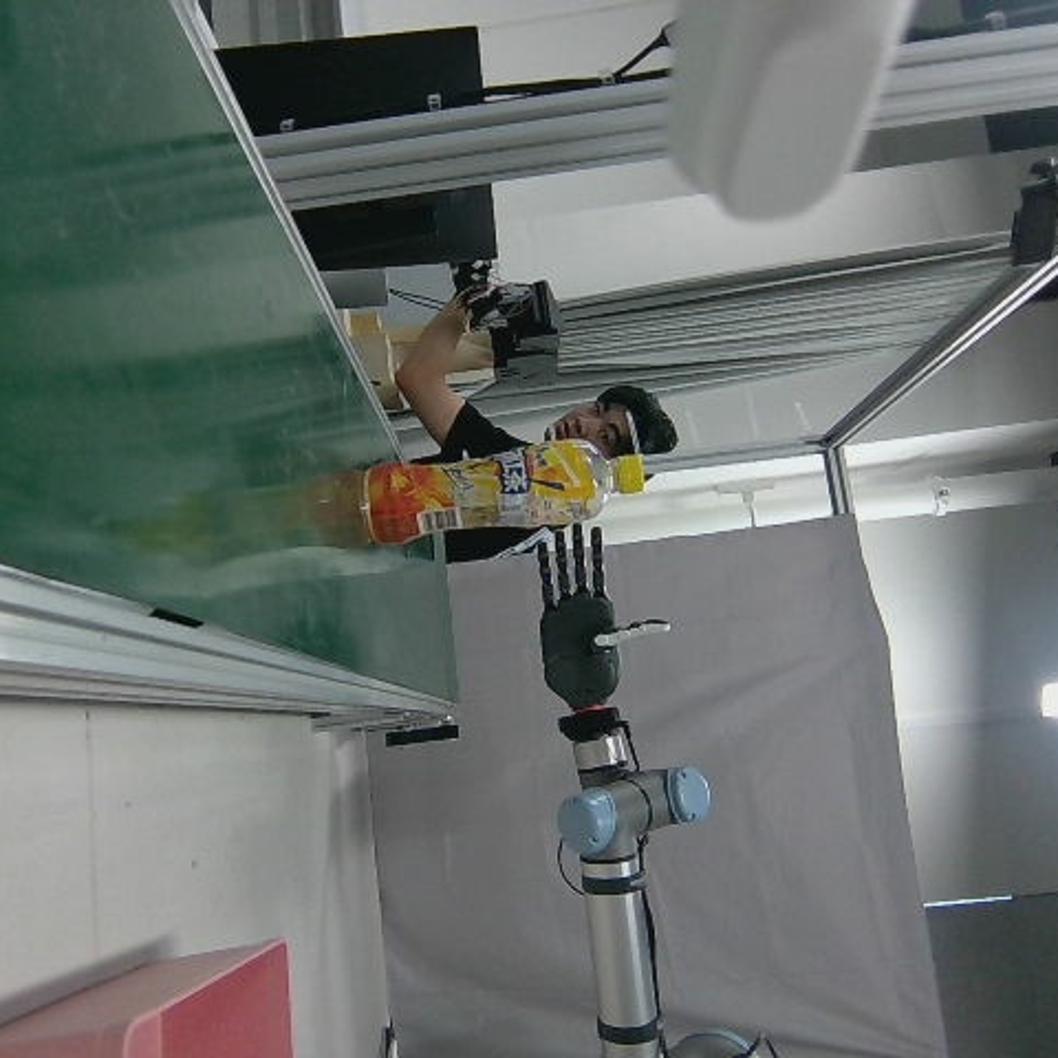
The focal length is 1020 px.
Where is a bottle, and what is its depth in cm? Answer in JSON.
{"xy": [554, 483], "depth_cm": 86.2}
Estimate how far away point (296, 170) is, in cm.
75.4
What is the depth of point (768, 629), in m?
1.81
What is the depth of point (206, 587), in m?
0.36
